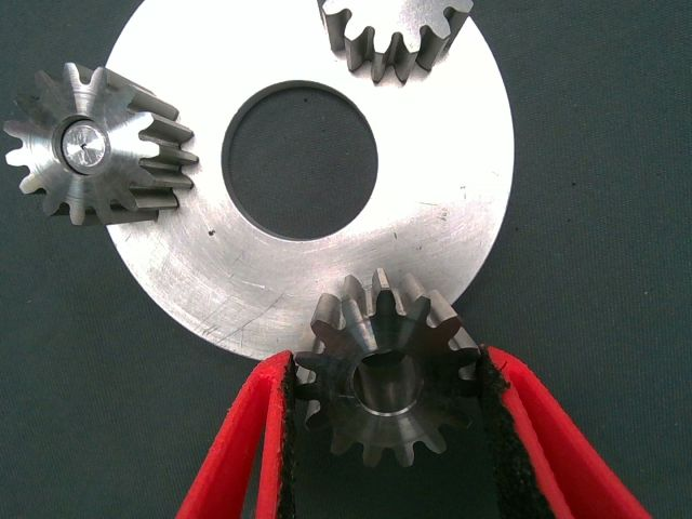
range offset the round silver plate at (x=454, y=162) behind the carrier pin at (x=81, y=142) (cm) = 2.4
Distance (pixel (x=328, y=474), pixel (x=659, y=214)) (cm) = 14.8
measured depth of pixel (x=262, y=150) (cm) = 13.7
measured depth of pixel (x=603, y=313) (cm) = 14.4
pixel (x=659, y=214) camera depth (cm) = 13.9
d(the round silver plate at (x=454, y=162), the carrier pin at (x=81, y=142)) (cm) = 10.5
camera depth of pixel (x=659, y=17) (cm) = 13.0
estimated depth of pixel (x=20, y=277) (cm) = 14.6
